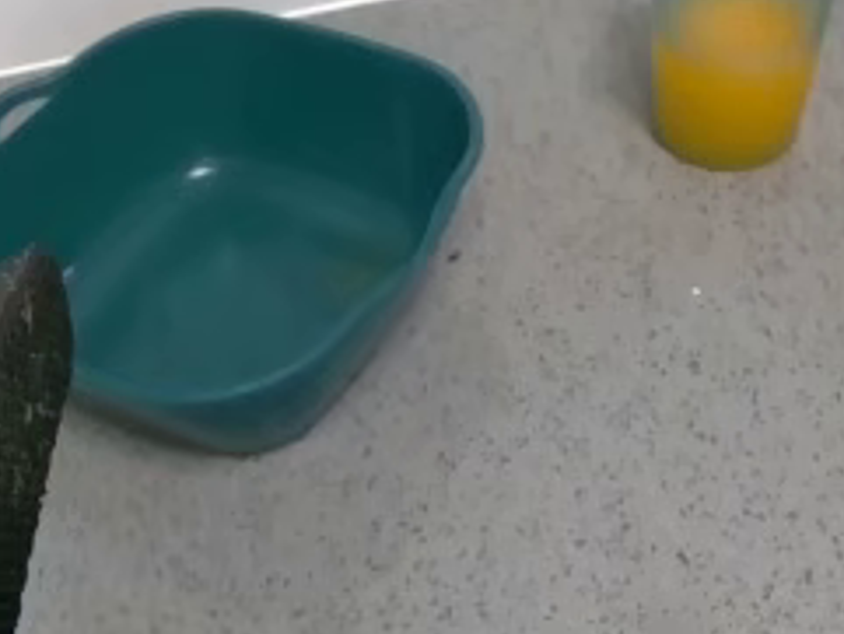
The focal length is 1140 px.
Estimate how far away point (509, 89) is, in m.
0.609
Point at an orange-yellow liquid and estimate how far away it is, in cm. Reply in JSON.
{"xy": [733, 43], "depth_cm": 49.8}
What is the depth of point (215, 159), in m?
0.579
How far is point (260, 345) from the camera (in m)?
0.506
